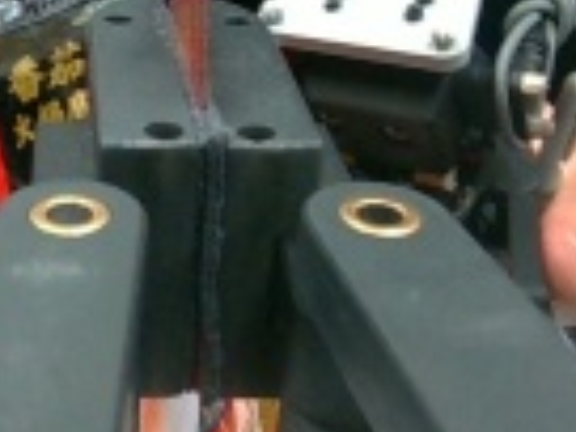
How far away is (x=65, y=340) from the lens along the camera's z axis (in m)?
0.063

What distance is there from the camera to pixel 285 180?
0.291 feet

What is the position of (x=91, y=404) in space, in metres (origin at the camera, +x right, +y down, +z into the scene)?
(-0.012, 0.012, 0.058)

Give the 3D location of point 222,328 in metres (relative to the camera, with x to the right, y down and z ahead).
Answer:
(-0.007, 0.011, 0.093)

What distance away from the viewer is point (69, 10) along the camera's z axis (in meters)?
0.452

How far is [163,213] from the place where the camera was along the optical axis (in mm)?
90

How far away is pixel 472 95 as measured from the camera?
0.832ft

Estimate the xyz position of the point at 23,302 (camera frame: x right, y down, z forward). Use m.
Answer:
(-0.019, 0.006, 0.066)

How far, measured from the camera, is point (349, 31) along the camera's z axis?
24.1 centimetres

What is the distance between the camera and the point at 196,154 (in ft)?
0.291

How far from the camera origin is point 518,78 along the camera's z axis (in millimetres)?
265

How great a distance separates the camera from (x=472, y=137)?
261 mm
